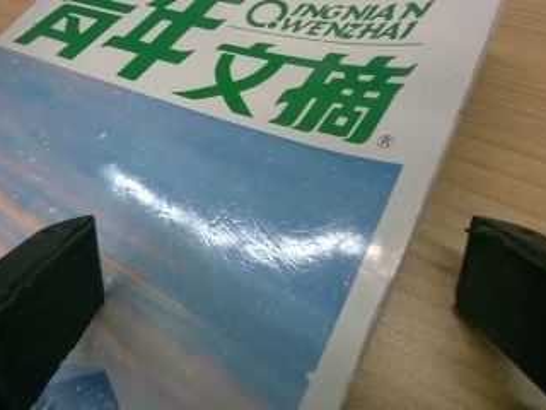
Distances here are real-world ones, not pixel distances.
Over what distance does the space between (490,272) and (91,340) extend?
8.4 cm

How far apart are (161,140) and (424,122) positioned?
74 millimetres

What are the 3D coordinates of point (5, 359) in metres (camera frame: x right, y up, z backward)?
(-0.040, -0.023, -0.053)

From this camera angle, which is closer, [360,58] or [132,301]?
[132,301]

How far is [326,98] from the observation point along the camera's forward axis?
10.9cm

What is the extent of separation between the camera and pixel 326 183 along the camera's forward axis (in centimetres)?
9.6

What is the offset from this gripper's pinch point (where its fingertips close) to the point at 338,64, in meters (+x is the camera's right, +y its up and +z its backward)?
(0.019, 0.049, -0.001)

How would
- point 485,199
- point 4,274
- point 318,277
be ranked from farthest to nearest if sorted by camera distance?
point 485,199 → point 318,277 → point 4,274

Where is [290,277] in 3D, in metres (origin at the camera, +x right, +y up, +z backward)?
(0.004, -0.017, -0.087)

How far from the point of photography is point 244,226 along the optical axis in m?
0.096

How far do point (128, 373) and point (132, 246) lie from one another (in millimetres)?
32

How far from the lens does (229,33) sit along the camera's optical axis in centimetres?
13.2

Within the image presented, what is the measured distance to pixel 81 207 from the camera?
106 millimetres

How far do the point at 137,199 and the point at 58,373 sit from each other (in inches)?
1.89

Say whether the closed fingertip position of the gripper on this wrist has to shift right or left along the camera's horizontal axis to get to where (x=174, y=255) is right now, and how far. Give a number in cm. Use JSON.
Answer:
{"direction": "left", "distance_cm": 2.6}

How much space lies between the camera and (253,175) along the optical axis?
0.335ft

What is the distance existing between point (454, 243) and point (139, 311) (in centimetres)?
8.7

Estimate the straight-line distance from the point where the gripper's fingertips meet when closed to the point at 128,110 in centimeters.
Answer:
6.3

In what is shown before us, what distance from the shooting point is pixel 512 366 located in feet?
0.301

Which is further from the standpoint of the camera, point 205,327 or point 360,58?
point 360,58

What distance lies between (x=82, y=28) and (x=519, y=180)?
6.54 inches

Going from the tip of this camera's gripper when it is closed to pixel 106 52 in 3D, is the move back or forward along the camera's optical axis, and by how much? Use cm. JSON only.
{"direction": "forward", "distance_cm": 2.4}

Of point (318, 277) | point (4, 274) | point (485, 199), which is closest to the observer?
point (4, 274)

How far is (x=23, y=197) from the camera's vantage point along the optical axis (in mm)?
110

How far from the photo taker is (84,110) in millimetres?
124

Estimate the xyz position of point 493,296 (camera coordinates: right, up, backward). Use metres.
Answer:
(0.043, -0.018, -0.076)
